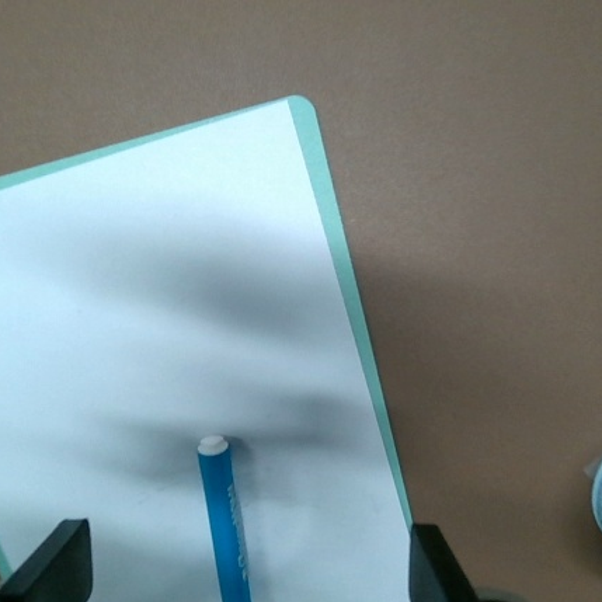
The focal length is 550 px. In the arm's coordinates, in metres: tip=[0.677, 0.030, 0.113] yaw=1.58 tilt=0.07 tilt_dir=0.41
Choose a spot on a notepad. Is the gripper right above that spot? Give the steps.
Notepad: pixel (108, 308)
Spot straight below the gripper: (262, 417)
Error right in the image ≈ -0.072 m
Error up in the image ≈ 0.058 m
Image right, in the arm's axes = (cos(yaw), sin(yaw)) = (cos(1.58), sin(1.58)) = (-0.009, 1.000)
Image up, in the arm's axes = (-sin(yaw), cos(yaw)) = (-1.000, -0.009)
Move = error right × image right + error up × image up = -0.072 × (-0.009, 1.000) + 0.058 × (-1.000, -0.009) = (-0.057, -0.073) m
Goal = tip + move = (0.677, 0.030) + (-0.057, -0.073) = (0.620, -0.043) m
Length of the move = √((-0.057)² + (-0.073)²) = 0.093 m
Lined up (within 0.02 m)? 0.093 ≥ 0.02, so no
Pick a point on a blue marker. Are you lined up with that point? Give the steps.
Blue marker: pixel (213, 455)
Spot straight below the gripper: (262, 417)
Error right in the image ≈ -0.023 m
Error up in the image ≈ -0.014 m
Image right, in the arm's axes = (cos(yaw), sin(yaw)) = (cos(1.58), sin(1.58)) = (-0.009, 1.000)
Image up, in the arm's axes = (-sin(yaw), cos(yaw)) = (-1.000, -0.009)
Move = error right × image right + error up × image up = -0.023 × (-0.009, 1.000) + (-0.014) × (-1.000, -0.009) = (0.014, -0.023) m
Goal = tip + move = (0.677, 0.030) + (0.014, -0.023) = (0.691, 0.007) m
Length of the move = √(0.014² + (-0.023)²) = 0.027 m
Lined up (within 0.02 m)? 0.027 ≥ 0.02, so no
